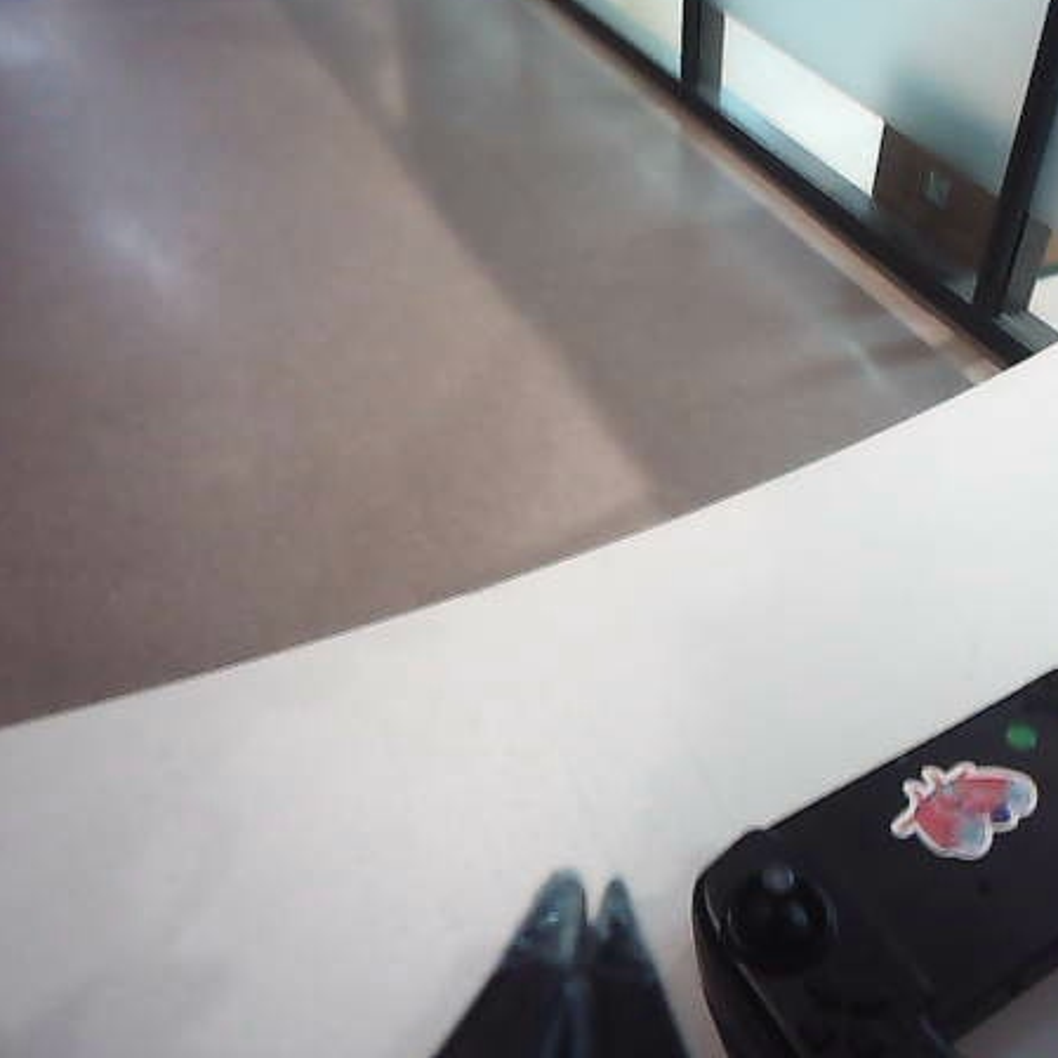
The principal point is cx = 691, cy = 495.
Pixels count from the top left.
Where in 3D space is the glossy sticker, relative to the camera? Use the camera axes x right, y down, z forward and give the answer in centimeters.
(9.1, 10.2, 35.5)

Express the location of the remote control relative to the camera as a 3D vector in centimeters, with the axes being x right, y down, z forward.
(5.1, 12.6, 31.2)

